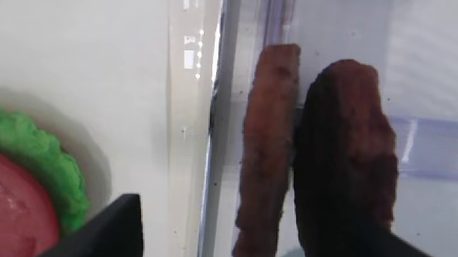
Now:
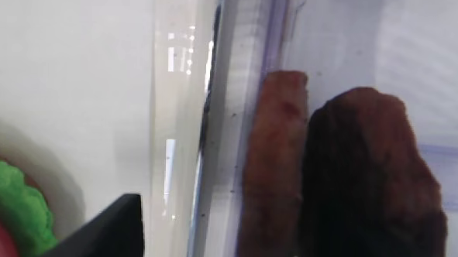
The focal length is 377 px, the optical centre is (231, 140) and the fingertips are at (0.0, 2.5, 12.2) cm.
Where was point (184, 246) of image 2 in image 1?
[199, 213]
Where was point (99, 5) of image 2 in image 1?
[122, 0]
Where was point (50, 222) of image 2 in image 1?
[82, 184]
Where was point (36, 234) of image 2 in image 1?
[71, 195]
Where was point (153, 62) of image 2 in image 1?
[169, 53]
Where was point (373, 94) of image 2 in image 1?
[353, 64]
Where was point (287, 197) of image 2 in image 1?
[278, 139]
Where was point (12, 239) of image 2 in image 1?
[49, 198]
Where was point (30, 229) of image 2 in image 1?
[65, 190]
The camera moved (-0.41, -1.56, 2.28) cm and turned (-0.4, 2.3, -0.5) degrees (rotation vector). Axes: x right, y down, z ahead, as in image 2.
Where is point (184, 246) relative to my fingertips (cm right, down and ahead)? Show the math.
Match in image 1: (199, 213)
Lens distortion: small
Corrected for the turn = (199, 213) rotated by (0.4, -2.3, 0.5) degrees = (183, 210)
Shift in y = 210 − 246 = -36 px
Pixels from centre = 210 − 140 = 70 px
Depth = (focal length × move down − pixels from centre × move ahead) / shift = (377 × (-1.56) − 70 × 2.28) / (-36) = (-588.12 − 159.6) / (-36) = -747.72 / (-36) = 20.8 cm
Right of the camera = (x − centre x) × depth / focal length = (184 − 231) × 20.8 / 377 = -2.6 cm
Down from the camera = (y − centre y) × depth / focal length = (246 − 140) × 20.8 / 377 = 5.8 cm
From the fingertips = (right, down, depth) − fingertips = (-2.6, 5.8, 20.8) − (0.0, 2.5, 12.2) = (-2.6, 3.3, 8.6) cm
Between the fingers? no
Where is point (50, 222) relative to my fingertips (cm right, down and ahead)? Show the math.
Match in image 1: (82, 184)
Lens distortion: small
Corrected for the turn = (82, 184) rotated by (0.4, -2.3, 0.5) degrees = (64, 181)
Shift in y = 181 − 222 = -41 px
Pixels from centre = 181 − 140 = 41 px
Depth = (focal length × move down − pixels from centre × move ahead) / shift = (377 × (-1.56) − 41 × 2.28) / (-41) = (-588.12 − 93.48) / (-41) = -681.6 / (-41) = 16.6 cm
Right of the camera = (x − centre x) × depth / focal length = (50 − 231) × 16.6 / 377 = -8.0 cm
Down from the camera = (y − centre y) × depth / focal length = (222 − 140) × 16.6 / 377 = 3.6 cm
From the fingertips = (right, down, depth) − fingertips = (-8.0, 3.6, 16.6) − (0.0, 2.5, 12.2) = (-8.0, 1.1, 4.4) cm
Between the fingers? no
